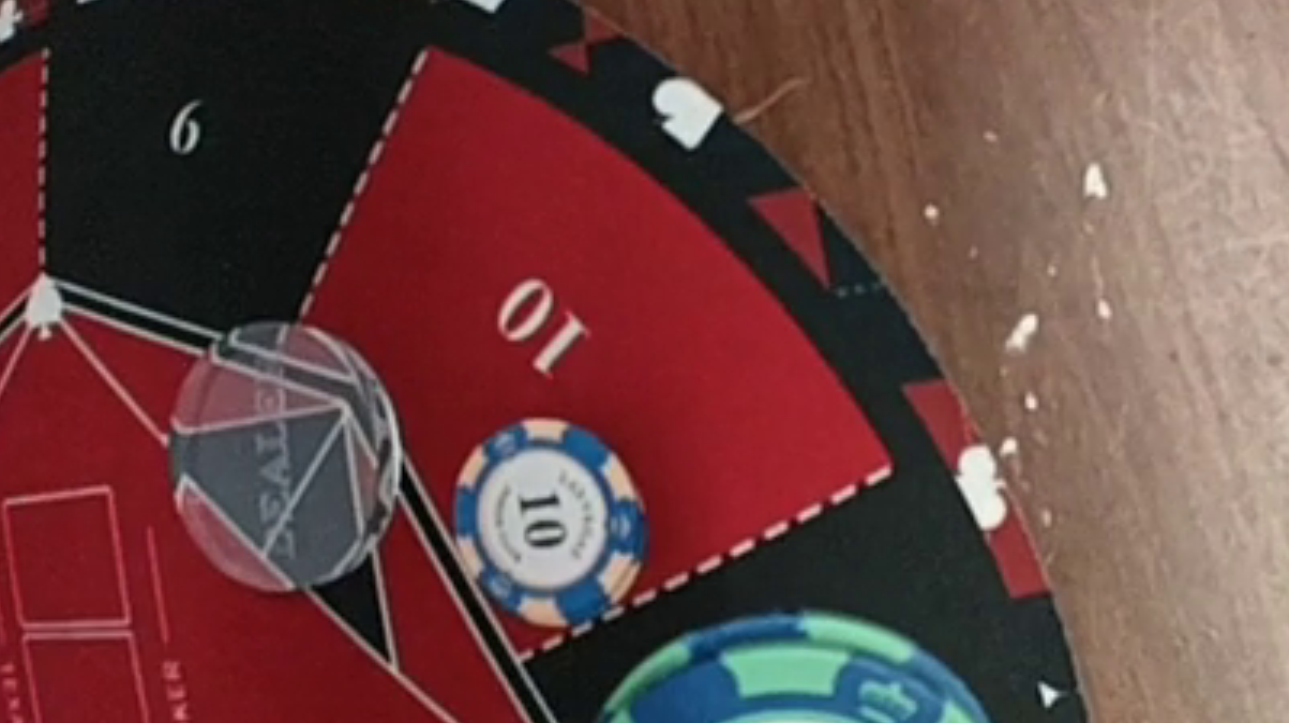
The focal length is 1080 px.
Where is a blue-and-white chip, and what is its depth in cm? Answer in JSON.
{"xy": [548, 522], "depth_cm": 20.7}
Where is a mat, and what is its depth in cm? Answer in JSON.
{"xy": [271, 133], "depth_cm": 24.0}
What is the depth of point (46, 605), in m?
0.233
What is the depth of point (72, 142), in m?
0.253
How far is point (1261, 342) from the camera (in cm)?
19.7
